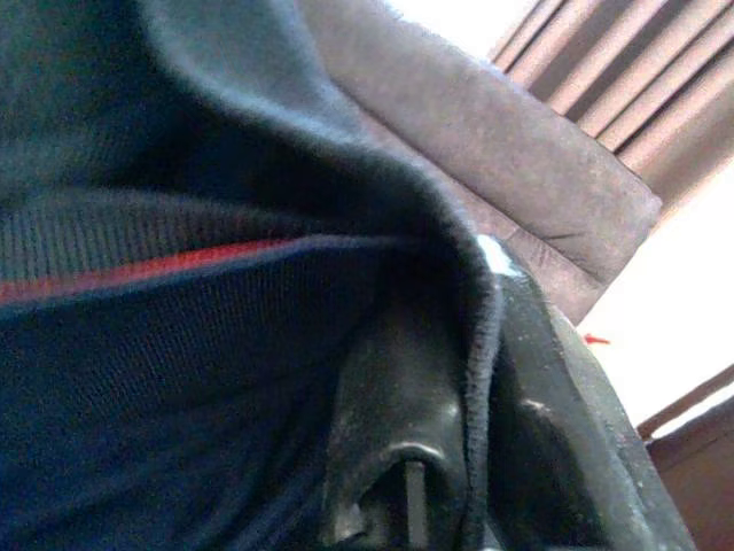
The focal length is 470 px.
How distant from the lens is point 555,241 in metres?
0.928

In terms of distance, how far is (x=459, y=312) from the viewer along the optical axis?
61 millimetres

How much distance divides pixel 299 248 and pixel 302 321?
0.55 inches

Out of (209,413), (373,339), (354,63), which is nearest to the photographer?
(373,339)

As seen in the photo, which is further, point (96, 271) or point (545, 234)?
point (545, 234)

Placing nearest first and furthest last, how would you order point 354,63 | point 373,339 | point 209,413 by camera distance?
1. point 373,339
2. point 209,413
3. point 354,63

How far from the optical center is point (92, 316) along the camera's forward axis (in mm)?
64

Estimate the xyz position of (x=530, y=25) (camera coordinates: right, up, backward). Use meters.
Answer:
(0.339, 0.502, -0.965)

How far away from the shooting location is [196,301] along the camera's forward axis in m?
0.067

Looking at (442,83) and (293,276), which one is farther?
(442,83)

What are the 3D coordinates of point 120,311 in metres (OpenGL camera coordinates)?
(-0.034, -0.006, -0.065)

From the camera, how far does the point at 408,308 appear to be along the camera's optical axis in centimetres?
6.2

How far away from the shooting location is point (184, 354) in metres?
0.073

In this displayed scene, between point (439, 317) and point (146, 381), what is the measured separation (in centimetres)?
4.9

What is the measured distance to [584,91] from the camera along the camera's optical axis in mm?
1006

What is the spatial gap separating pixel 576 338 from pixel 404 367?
0.027 meters

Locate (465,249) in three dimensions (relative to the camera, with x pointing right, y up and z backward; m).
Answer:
(0.012, 0.002, -0.057)

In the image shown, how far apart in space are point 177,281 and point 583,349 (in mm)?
57

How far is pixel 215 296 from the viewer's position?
0.221 feet

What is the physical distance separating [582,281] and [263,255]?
0.992 metres

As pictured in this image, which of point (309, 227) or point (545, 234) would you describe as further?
point (545, 234)

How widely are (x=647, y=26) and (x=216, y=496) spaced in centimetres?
115.1

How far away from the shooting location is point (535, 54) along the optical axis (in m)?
0.987
